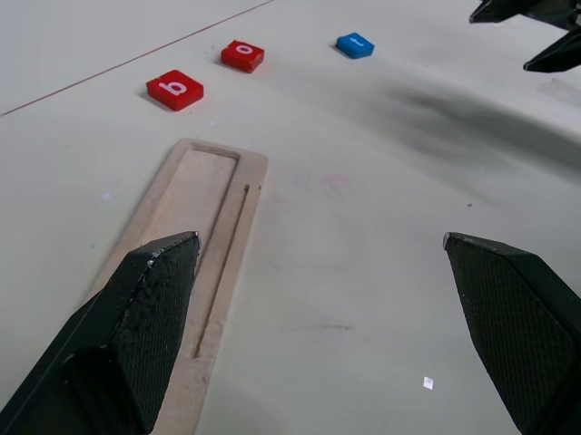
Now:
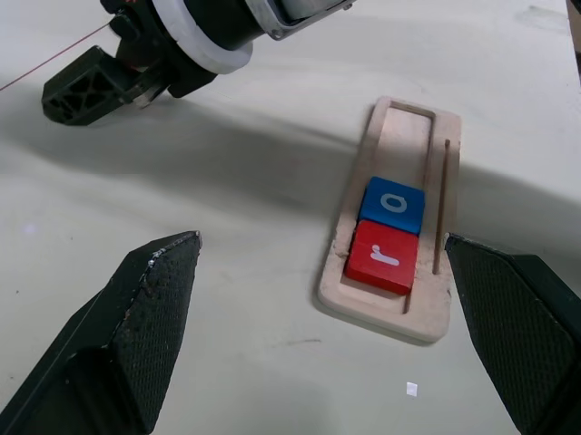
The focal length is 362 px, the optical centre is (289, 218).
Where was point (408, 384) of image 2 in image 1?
[425, 379]
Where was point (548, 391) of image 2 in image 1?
on the gripper
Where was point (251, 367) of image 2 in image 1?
[289, 341]
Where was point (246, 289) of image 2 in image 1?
[289, 276]
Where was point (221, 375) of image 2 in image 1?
[263, 343]
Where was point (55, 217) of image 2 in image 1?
[127, 190]
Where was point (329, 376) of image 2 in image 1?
[356, 360]
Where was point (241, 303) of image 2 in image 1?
[283, 286]
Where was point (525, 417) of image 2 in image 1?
on the gripper
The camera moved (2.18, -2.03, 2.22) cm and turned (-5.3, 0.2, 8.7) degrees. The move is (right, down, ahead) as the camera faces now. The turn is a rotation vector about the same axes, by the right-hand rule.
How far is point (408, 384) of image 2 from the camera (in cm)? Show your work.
In image 1: (425, 379)
Lens distortion: small
With the camera's turn undone = (425, 379) rotated by (5.3, -0.2, -8.7) degrees = (439, 319)
Shift in y = 319 − 384 = -65 px
Pixels from centre = 319 − 218 = 101 px
Depth = (focal length × move down − pixels from centre × move ahead) ÷ shift = (362 × (-2.03) − 101 × 2.22) ÷ (-65) = (-734.86 − 224.22) ÷ (-65) = -959.08 ÷ (-65) = 14.8 cm
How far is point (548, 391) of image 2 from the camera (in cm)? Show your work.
In image 1: it moves with the camera, so can't triangulate
Depth ≈ 6.3 cm
